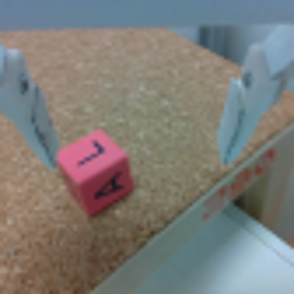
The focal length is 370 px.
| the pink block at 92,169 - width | 4.0 centimeters |
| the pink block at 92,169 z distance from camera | 22.3 centimeters |
